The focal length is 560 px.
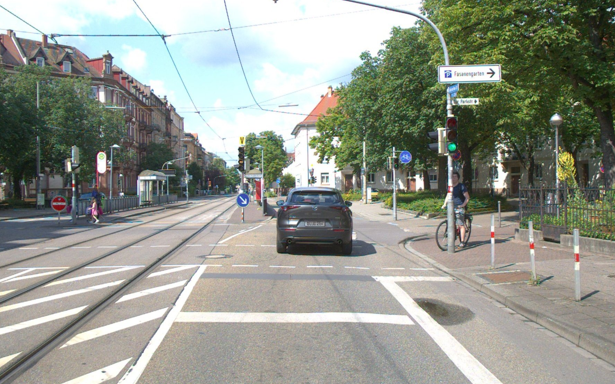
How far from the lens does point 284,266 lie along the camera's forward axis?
10721mm

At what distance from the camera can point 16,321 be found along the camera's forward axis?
21.1 ft

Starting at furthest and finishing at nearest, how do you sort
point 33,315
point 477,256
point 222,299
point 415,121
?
point 415,121 → point 477,256 → point 222,299 → point 33,315

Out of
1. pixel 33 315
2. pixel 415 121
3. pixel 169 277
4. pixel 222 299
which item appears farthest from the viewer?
pixel 415 121

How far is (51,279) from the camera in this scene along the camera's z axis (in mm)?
9641

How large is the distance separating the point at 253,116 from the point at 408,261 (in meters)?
15.2

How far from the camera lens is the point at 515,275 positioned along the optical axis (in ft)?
30.4

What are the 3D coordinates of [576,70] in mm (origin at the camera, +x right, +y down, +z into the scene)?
(11602, -4986, 24044)

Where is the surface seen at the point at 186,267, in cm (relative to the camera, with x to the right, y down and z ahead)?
(-232, 137, 1075)

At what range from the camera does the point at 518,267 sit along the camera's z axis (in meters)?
10.0

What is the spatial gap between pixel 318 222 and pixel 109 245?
6.39 metres

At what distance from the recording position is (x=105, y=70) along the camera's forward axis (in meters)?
76.1

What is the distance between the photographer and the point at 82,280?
941 cm

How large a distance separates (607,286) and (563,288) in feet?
2.11

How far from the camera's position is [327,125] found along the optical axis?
7248 cm

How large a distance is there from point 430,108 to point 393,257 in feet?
64.3

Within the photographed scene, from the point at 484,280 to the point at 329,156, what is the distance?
2636 inches

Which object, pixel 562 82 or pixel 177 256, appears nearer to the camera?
pixel 177 256

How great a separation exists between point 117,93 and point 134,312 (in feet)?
257

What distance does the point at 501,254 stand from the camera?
1204cm

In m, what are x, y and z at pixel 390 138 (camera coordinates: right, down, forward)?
(4.94, -3.03, 33.54)

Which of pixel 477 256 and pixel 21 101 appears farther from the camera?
pixel 21 101

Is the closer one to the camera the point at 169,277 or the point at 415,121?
the point at 169,277
